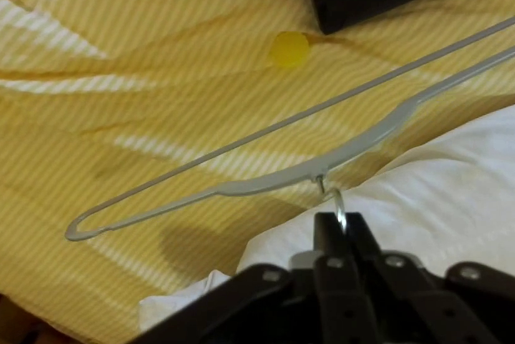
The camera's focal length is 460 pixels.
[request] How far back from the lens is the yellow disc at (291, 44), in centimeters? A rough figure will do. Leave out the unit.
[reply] 39
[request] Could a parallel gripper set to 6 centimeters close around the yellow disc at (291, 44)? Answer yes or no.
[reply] yes
